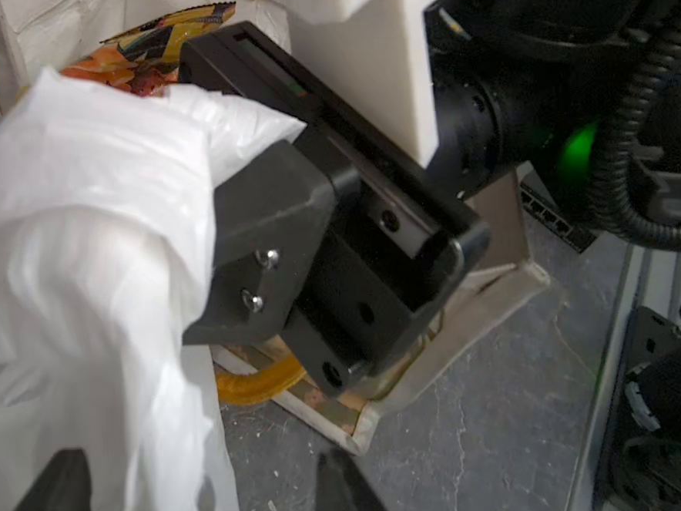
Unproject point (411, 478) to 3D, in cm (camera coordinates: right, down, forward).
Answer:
(4.2, 14.2, 40.7)

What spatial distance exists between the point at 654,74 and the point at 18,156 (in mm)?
170

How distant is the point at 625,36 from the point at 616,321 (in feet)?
1.471

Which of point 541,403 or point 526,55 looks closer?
point 526,55

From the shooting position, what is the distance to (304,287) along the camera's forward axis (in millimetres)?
163

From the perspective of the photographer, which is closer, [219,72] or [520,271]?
[219,72]

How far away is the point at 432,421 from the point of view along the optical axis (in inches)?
17.29

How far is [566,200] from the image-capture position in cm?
22.7

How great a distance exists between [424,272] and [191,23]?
0.199 metres

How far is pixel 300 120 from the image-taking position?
139mm

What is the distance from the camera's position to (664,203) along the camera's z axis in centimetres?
21.2

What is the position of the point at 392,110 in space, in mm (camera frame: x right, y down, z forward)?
(12, -34, 132)

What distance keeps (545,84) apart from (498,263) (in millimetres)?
82

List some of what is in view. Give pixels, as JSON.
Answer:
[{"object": "yellow-and-dark snack packet", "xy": [169, 36]}, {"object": "twisted strand", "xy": [48, 262]}]

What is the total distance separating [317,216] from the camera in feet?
0.425

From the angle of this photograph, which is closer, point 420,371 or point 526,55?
point 526,55

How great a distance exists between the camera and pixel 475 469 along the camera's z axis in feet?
1.411

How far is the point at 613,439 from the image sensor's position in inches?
18.99
